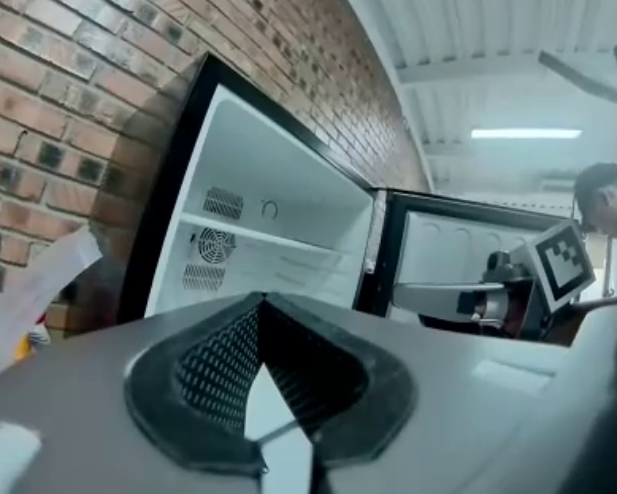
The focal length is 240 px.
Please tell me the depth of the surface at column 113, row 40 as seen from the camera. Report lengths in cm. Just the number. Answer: 24.9
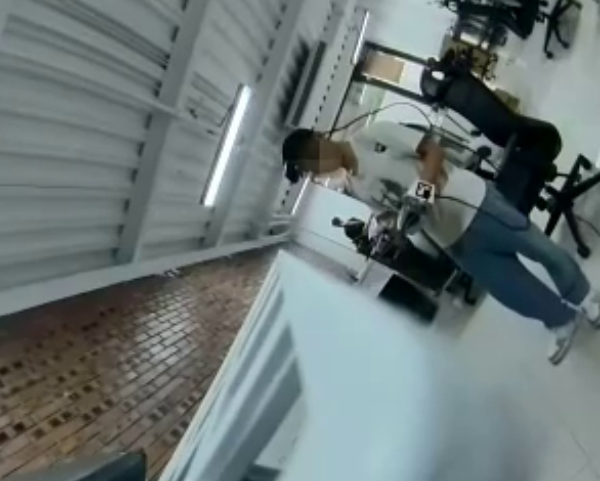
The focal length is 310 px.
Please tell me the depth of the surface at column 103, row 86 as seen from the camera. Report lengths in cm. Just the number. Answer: 175.5
